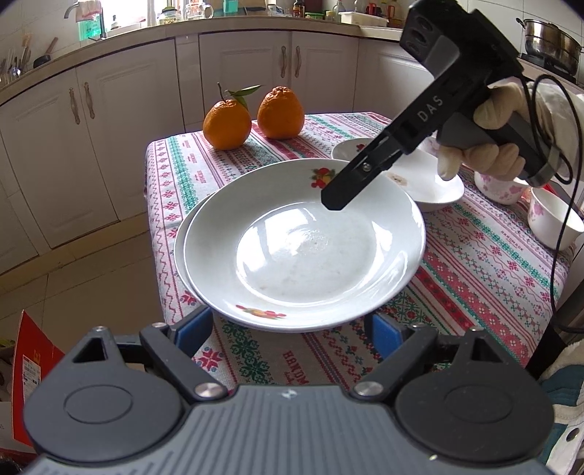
What's the range from the camera to the top plate at pixel (302,244)?
Answer:
214 mm
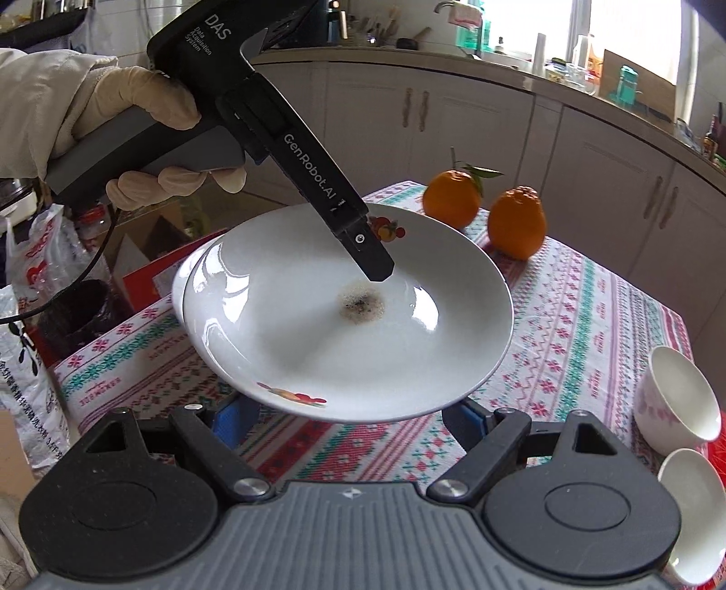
What's the range from the camera to the brown stain at pixel (361,305)?
Answer:
183 mm
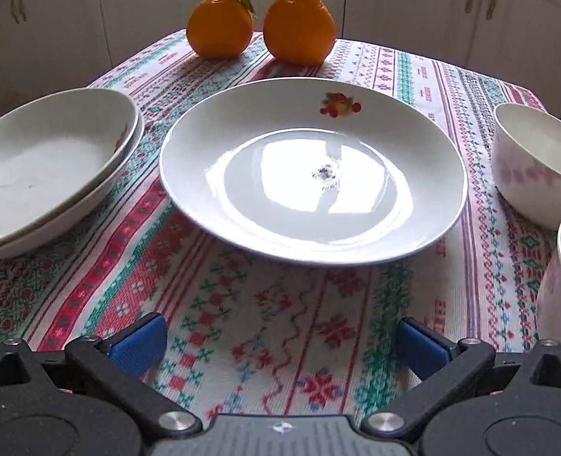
What's the range from the camera to the single white fruit-print plate at pixel (314,167)?
Answer:
238 mm
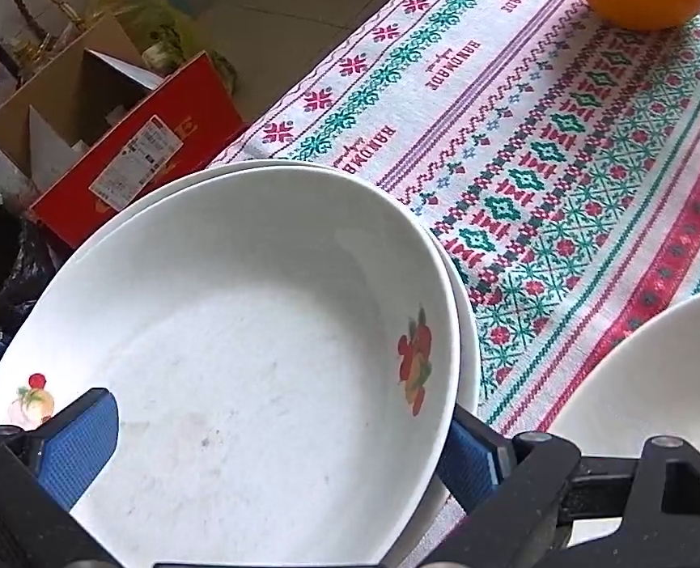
What's the range from the camera to the red box at pixel (146,160)?
Answer:
759 mm
